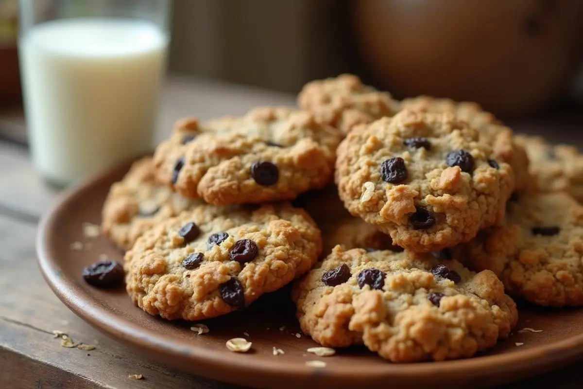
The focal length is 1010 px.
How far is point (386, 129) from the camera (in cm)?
35.2
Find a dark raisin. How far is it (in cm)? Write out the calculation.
Pixel: (104, 274)
Opposite edges: (82, 274), (123, 273)
Apparent span = √((123 - 82)² + (274 - 273)²) = 41 px
Actual span ≈ 1.4 cm
Depth = focal length · actual span / apparent span = 1010 · 1.4 / 41 = 34.5 cm
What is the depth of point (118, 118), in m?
0.466
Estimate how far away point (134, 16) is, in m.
0.483
